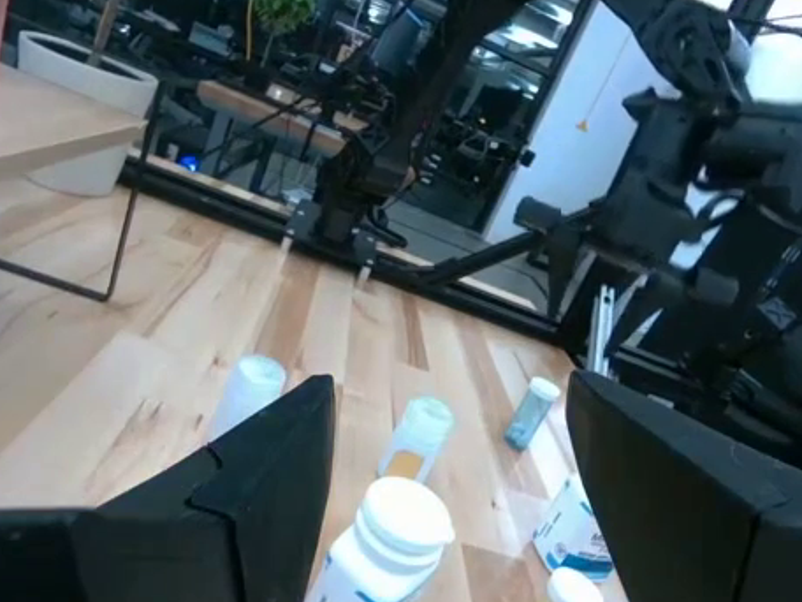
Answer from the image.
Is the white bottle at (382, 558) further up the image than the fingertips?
no
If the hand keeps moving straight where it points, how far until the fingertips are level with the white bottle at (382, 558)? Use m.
0.083
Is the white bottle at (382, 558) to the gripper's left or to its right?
left
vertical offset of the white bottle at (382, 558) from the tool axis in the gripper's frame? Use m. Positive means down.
+0.121
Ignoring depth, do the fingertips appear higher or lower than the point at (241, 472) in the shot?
higher
